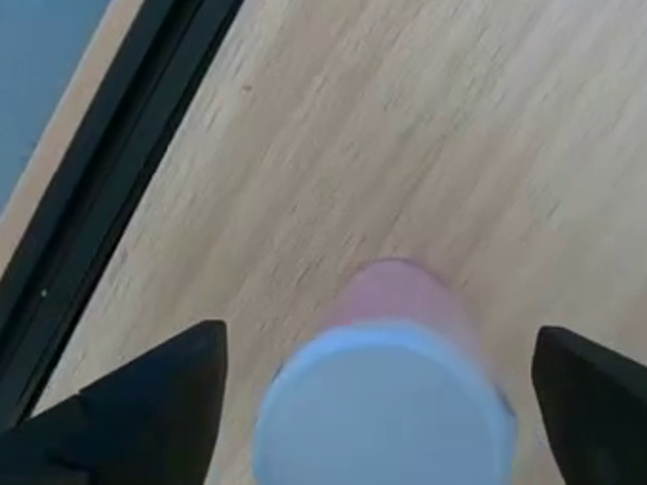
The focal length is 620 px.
Is a left pan the correct fix for the shelf board at (x=571, y=126) being off-centre? no
For a person standing where the camera is and facing the same way, which hand, left or right, is nearer to the shelf board at (x=571, y=126)? right
